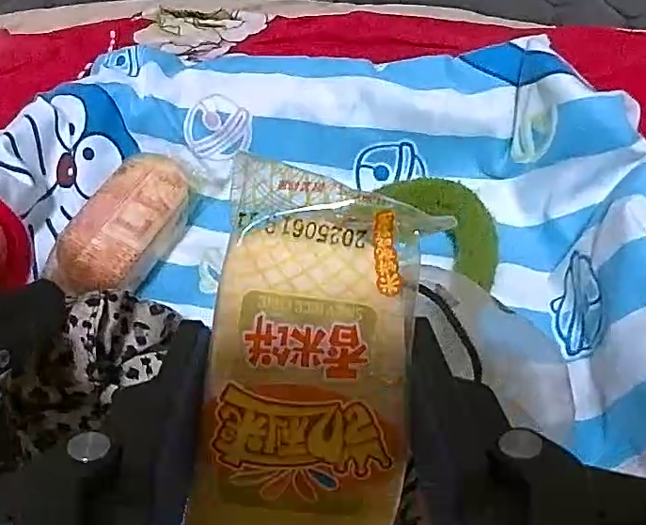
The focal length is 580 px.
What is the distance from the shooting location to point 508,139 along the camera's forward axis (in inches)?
9.51

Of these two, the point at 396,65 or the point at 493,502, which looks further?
the point at 396,65

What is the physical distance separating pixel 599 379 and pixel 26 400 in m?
0.19

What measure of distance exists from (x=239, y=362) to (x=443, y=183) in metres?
0.16

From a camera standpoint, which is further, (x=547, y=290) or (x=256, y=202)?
(x=547, y=290)

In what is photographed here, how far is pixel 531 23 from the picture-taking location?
42.9 centimetres

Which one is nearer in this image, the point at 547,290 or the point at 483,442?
the point at 483,442

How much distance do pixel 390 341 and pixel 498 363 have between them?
5.2 cm

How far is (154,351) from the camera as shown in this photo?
198 mm

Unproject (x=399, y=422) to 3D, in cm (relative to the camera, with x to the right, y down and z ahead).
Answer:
(1.4, 3.0, 10.4)

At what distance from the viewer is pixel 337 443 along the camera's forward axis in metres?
0.10

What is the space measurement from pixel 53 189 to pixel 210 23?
0.20 meters

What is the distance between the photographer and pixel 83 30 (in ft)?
1.40

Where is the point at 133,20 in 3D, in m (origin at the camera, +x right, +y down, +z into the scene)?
(-0.153, -0.192, 0.417)

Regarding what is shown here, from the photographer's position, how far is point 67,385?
0.577 feet

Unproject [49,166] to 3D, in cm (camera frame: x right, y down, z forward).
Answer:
(-15.0, -5.0, 28.8)

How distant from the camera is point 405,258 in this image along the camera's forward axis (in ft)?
0.39

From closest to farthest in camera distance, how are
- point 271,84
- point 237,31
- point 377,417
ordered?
point 377,417 → point 271,84 → point 237,31

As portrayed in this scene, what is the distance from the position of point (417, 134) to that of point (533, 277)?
0.08 m

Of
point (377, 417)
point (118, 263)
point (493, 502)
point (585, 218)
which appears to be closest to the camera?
point (493, 502)

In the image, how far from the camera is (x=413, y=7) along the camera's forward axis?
1.453 ft

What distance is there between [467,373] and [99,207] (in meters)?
0.18

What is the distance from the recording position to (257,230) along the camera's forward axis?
119 mm
